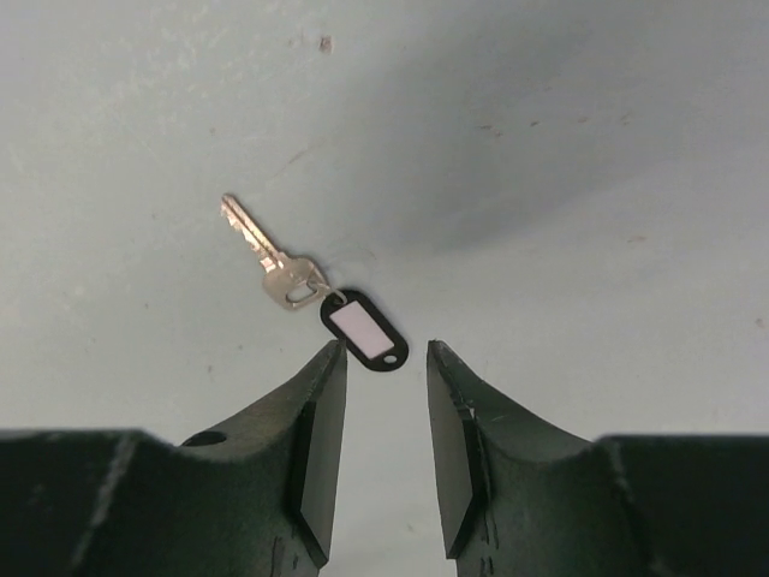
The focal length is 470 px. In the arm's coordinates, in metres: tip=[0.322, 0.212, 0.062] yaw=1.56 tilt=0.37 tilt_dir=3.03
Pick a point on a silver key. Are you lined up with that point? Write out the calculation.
Silver key: pixel (294, 283)
Spot straight below the gripper: (382, 278)
Offset right in the picture ≈ -0.036 m
Offset up in the picture ≈ -0.001 m
Picture right, in the arm's axes = (cos(yaw), sin(yaw)) = (cos(1.56), sin(1.56)) = (0.011, 1.000)
Picture up, in the arm's axes = (-sin(yaw), cos(yaw)) = (-1.000, 0.011)
Move = offset right × picture right + offset up × picture up = -0.036 × (0.011, 1.000) + (-0.001) × (-1.000, 0.011) = (0.001, -0.036) m
Target = tip + move = (0.322, 0.212) + (0.001, -0.036) = (0.323, 0.176) m
Length of the move = √(0.001² + (-0.036)²) = 0.036 m
Lined up (within 0.02 m)? 0.036 ≥ 0.02, so no
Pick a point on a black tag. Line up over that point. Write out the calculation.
Black tag: pixel (356, 321)
Spot straight below the gripper: (382, 278)
Offset right in the picture ≈ -0.012 m
Offset up in the picture ≈ -0.020 m
Picture right, in the arm's axes = (cos(yaw), sin(yaw)) = (cos(1.56), sin(1.56)) = (0.011, 1.000)
Picture up, in the arm's axes = (-sin(yaw), cos(yaw)) = (-1.000, 0.011)
Move = offset right × picture right + offset up × picture up = -0.012 × (0.011, 1.000) + (-0.020) × (-1.000, 0.011) = (0.020, -0.012) m
Target = tip + move = (0.322, 0.212) + (0.020, -0.012) = (0.342, 0.200) m
Length of the move = √(0.020² + (-0.012)²) = 0.023 m
Already lined up (within 0.02 m)? 0.023 ≥ 0.02, so no
